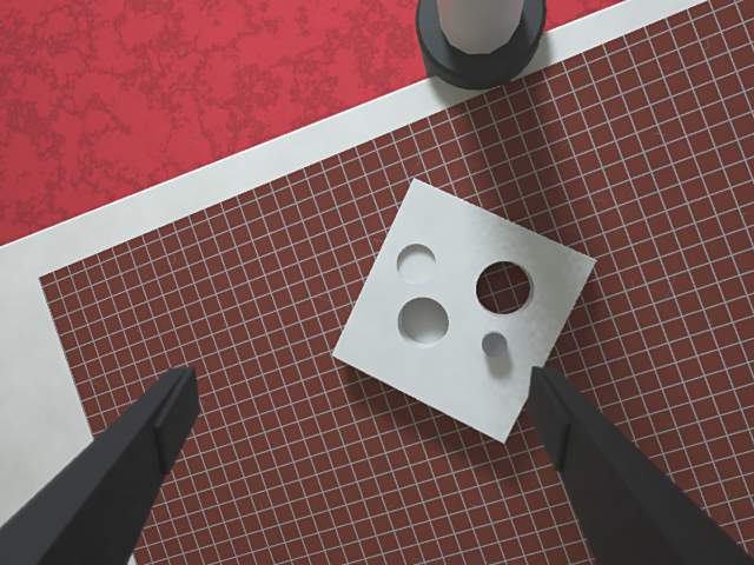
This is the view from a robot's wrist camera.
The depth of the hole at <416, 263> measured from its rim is 0.5 cm.
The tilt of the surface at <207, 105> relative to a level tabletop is 0°.
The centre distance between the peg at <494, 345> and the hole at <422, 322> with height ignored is 5.0 cm.
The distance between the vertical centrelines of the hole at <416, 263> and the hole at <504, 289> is 6.3 cm.
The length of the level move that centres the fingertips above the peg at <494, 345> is 4.5 cm.
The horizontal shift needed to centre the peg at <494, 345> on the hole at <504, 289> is 3.7 cm.
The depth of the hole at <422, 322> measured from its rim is 2.2 cm.
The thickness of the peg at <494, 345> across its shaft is 1.7 cm.
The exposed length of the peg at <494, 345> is 1.2 cm.
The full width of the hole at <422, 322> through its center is 3.6 cm.
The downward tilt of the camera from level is 80°.
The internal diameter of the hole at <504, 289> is 3.9 cm.
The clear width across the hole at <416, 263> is 2.8 cm.
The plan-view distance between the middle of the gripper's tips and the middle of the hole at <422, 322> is 1.2 cm.
